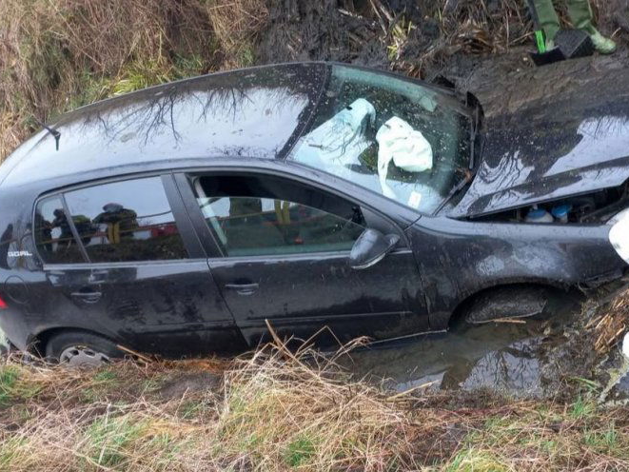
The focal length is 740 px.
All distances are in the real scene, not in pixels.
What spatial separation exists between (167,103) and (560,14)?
11.5 feet

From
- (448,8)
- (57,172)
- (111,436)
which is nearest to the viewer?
(111,436)

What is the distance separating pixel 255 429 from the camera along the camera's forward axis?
352cm

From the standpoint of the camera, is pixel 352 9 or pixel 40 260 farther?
pixel 352 9

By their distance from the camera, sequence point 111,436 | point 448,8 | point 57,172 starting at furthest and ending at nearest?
point 448,8 > point 57,172 > point 111,436

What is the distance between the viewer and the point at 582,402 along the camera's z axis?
3.52 m

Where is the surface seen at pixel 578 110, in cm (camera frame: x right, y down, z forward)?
(148, -70, 412)

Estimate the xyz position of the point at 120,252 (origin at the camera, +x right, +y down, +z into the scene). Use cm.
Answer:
(-113, 10, 435)

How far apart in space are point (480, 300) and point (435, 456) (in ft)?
3.60

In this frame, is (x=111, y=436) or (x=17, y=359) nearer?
(x=111, y=436)

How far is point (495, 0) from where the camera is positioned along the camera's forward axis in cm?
632

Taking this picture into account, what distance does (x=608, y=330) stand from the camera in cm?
376

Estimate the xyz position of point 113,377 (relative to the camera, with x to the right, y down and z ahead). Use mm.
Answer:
(-1228, 865, 4564)

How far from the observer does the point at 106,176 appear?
4243 millimetres

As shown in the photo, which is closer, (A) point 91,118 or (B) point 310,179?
(B) point 310,179

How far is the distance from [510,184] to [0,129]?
6.05 m

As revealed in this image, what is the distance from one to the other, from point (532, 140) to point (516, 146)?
0.30 ft

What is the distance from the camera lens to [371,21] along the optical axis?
22.3ft

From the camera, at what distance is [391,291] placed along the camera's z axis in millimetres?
4023

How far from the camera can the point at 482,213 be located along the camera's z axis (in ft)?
12.4

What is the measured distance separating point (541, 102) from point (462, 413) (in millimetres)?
1955

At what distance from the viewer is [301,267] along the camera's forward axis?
4.01 meters

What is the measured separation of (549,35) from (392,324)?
3.08 metres
